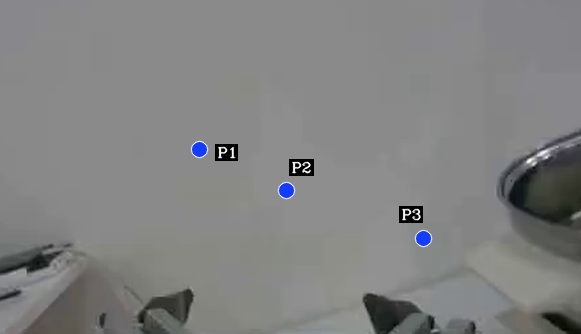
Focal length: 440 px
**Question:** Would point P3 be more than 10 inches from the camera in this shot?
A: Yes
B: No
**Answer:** A

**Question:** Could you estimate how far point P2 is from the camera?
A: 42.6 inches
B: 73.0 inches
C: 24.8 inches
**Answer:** C

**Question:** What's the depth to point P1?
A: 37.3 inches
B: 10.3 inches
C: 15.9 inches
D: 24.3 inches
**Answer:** D

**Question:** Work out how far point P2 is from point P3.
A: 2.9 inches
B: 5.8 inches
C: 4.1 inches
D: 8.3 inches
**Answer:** D

